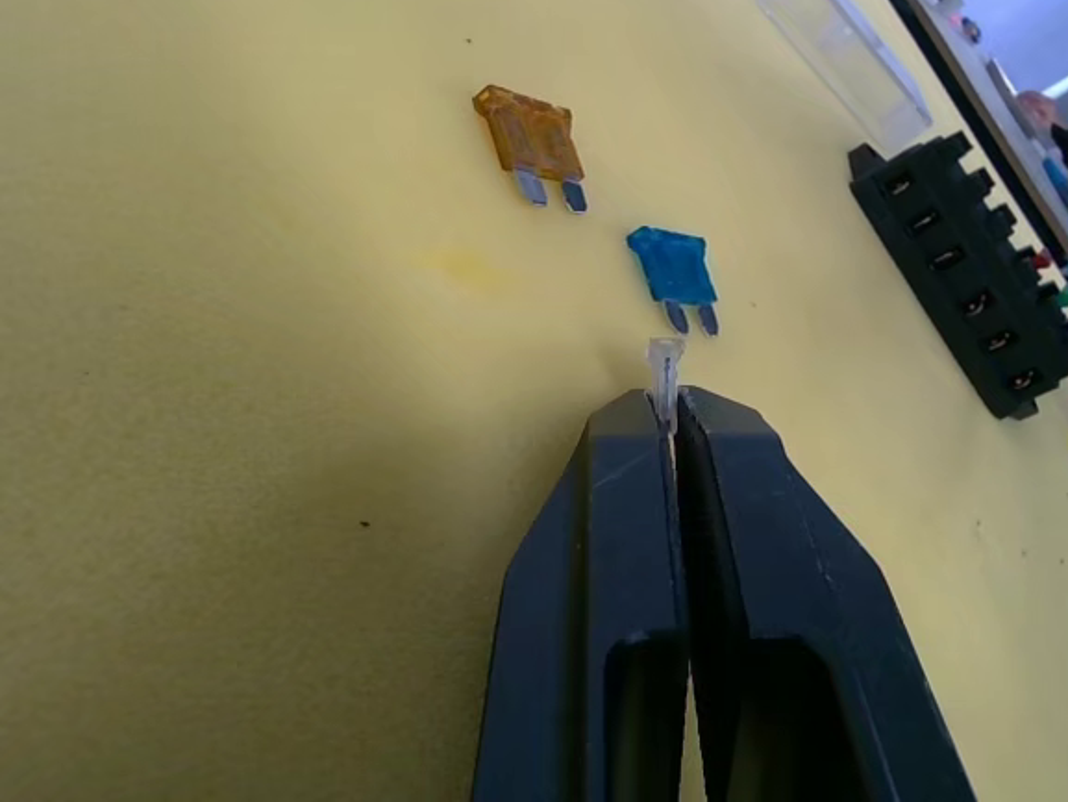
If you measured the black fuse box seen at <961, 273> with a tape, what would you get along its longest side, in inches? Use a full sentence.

The longest measurement of the black fuse box seen at <961, 273> is around 4.1 in.

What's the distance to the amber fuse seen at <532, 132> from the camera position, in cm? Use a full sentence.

The estimated depth of the amber fuse seen at <532, 132> from the camera is 13.0 cm.

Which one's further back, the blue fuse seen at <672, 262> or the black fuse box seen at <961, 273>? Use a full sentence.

In terms of distance to the camera, between the blue fuse seen at <672, 262> and the black fuse box seen at <961, 273> the larger belongs to the black fuse box.

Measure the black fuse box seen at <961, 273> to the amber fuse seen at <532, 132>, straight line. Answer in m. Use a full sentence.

The actual distance between the black fuse box seen at <961, 273> and the amber fuse seen at <532, 132> is close to 0.206 m.

